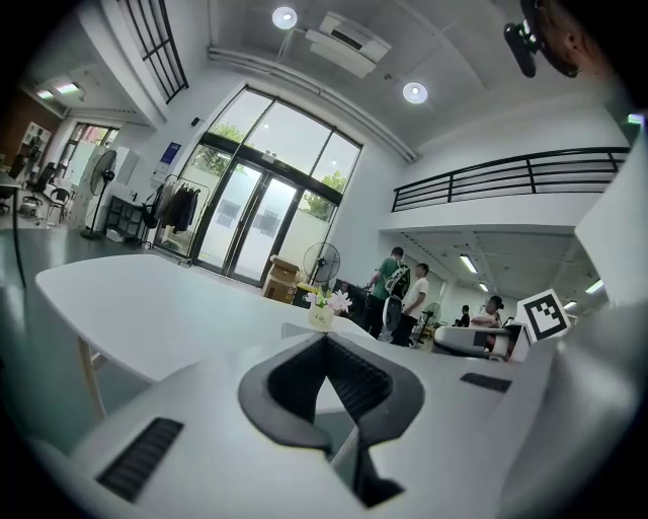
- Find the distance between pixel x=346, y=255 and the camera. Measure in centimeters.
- 342 cm
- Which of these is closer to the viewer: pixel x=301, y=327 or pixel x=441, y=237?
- pixel x=301, y=327
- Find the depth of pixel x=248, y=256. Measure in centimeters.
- 296 cm
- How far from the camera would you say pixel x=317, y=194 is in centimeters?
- 330 cm
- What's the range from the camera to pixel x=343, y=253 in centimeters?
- 339 cm
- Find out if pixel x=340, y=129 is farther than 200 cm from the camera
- yep
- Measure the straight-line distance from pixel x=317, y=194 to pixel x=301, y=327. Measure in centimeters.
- 326 cm
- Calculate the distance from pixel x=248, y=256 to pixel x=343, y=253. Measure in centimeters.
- 203 cm
